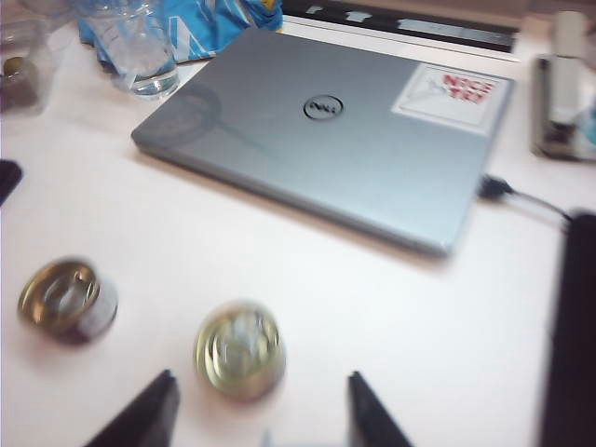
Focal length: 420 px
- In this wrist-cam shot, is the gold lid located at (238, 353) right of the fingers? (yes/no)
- no
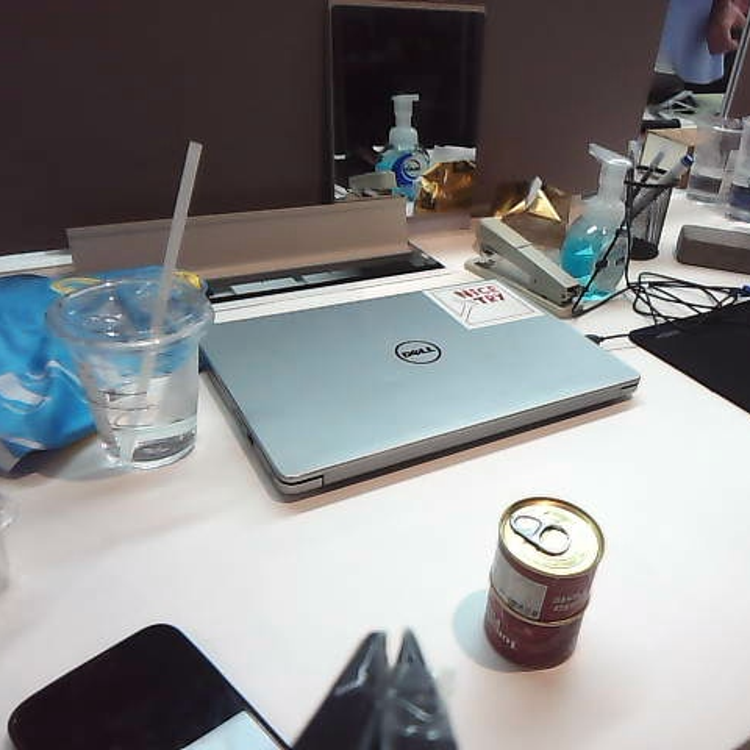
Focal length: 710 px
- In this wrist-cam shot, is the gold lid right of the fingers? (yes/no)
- yes
